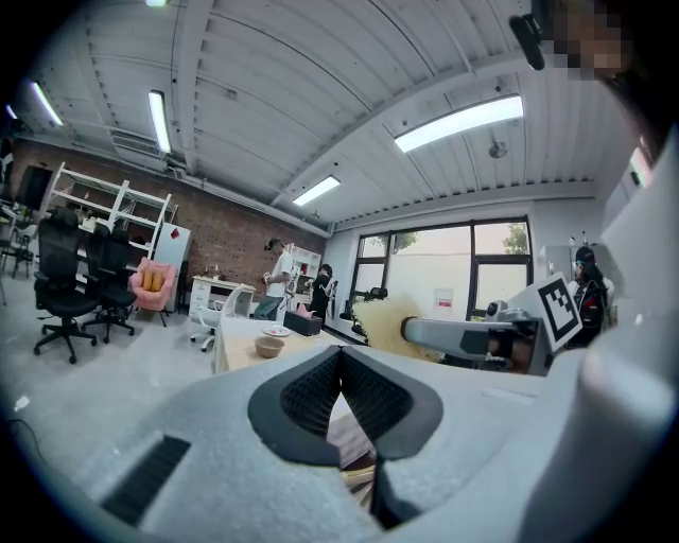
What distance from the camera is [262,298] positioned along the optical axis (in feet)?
12.12

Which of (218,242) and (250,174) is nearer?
(250,174)

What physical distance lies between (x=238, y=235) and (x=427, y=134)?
3891 millimetres

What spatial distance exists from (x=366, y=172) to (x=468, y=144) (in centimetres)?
149.0

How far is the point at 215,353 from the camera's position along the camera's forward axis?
28.35 inches

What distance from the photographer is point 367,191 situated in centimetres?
281.5

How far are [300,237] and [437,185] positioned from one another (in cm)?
349.7

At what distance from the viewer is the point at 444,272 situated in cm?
258.8

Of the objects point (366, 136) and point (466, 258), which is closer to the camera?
point (366, 136)

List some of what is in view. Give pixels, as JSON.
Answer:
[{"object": "bowl", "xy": [268, 345]}]

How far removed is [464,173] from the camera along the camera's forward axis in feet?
5.74

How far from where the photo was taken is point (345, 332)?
11.490 feet

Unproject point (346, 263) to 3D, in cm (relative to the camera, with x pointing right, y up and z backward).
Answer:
(16.8, 11.8, -410.4)

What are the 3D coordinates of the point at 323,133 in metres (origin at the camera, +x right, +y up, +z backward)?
(-0.214, 1.727, -1.685)

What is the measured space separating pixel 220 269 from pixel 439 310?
13.880ft

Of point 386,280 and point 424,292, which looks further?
point 386,280

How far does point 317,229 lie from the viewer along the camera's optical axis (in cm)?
430.4

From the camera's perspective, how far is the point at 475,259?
2.19m
